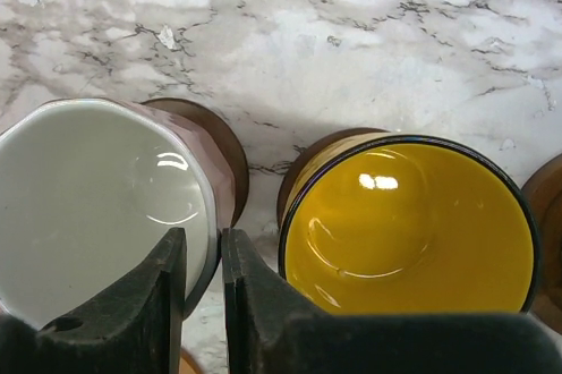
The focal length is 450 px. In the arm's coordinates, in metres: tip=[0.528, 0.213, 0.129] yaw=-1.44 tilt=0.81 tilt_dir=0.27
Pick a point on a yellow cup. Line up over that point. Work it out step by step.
Yellow cup: pixel (400, 223)
Going straight down, the gripper lands at: (234, 200)
Error right in the picture ≈ 0.087 m
Error up in the picture ≈ -0.011 m
Picture right, in the arm's axes = (cos(yaw), sin(yaw)) = (cos(-1.44), sin(-1.44)) = (0.130, -0.991)
Picture up, in the arm's axes = (-sin(yaw), cos(yaw)) = (0.991, 0.130)
Move = error right * picture right + error up * picture up = 0.087 * (0.130, -0.991) + (-0.011) * (0.991, 0.130) = (0.000, -0.088) m
Goal = tip + move = (0.528, 0.213) + (0.000, -0.088) = (0.528, 0.125) m
Distance to move = sqrt(0.000^2 + (-0.088)^2) = 0.088 m
Lined up already (within 0.02 m)? 0.088 >= 0.02, so no
